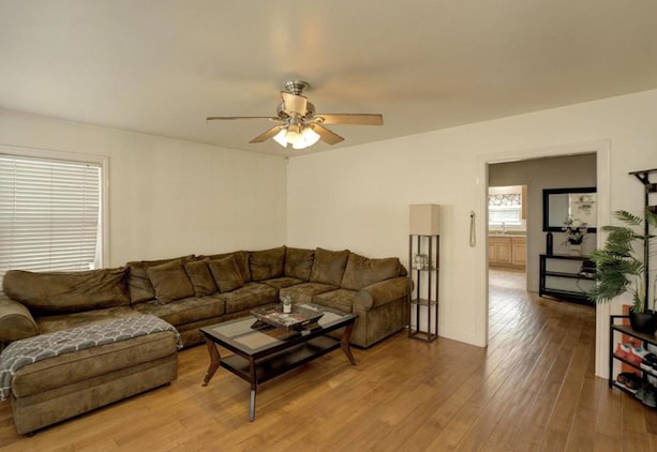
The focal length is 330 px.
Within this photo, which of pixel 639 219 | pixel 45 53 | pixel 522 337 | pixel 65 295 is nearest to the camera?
pixel 45 53

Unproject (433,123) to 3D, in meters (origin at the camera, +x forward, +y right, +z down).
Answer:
(3.76, 1.21, -1.18)

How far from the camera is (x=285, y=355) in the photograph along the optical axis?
290cm

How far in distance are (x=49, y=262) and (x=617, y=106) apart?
5818 millimetres

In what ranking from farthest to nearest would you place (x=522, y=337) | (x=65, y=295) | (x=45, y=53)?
(x=522, y=337), (x=65, y=295), (x=45, y=53)

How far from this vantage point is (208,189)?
15.9 ft

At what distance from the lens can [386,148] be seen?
454 centimetres

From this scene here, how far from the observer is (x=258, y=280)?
4957 mm

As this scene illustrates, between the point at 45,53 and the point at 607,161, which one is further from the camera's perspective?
the point at 607,161

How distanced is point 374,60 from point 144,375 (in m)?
2.97

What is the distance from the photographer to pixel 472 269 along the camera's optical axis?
3.80 meters

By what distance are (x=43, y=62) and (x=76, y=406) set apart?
243cm

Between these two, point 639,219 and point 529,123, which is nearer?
point 639,219

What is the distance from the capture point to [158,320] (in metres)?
2.92

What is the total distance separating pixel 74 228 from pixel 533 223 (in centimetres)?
729

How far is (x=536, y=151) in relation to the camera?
3.32 meters

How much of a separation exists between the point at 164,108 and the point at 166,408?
2.67 metres

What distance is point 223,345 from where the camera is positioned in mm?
2585

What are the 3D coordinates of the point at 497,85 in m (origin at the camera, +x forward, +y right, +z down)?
(2.66, 1.37, -1.15)

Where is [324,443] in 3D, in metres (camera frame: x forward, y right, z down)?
(2.12, -0.03, 1.40)

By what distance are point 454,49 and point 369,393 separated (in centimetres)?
263

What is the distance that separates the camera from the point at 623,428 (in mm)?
2270

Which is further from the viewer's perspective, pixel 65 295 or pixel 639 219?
pixel 65 295
